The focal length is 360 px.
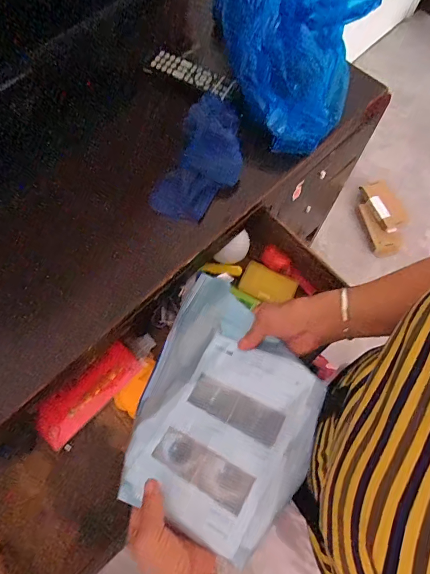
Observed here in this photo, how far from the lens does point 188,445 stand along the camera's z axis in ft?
1.41

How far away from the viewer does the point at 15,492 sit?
1.689 ft

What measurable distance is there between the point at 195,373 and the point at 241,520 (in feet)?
0.58

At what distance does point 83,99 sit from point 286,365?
577 millimetres

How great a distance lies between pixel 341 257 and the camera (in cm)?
147.5

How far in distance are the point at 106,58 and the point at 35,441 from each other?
641mm

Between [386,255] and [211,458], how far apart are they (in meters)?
1.29

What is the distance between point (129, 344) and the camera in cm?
59.7

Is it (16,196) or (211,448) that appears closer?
(211,448)

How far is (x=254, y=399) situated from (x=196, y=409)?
77 millimetres

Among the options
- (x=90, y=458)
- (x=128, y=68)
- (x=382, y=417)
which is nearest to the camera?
(x=382, y=417)

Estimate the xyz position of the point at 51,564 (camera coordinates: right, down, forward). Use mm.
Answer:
(-221, 374, 479)

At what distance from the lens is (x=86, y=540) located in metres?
0.51

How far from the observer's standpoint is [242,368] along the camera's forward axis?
1.525 ft

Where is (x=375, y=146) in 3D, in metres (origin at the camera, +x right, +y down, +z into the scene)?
(0.744, -0.649, 1.671)

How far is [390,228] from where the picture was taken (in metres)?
1.47

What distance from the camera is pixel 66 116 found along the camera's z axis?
0.64m

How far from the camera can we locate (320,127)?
595 mm

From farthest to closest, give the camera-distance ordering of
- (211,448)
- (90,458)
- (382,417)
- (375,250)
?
(375,250) > (90,458) > (211,448) > (382,417)

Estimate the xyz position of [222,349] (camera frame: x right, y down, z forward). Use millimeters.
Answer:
(10, 85, 487)

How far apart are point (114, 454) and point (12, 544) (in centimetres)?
16.6

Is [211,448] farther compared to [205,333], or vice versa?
[205,333]
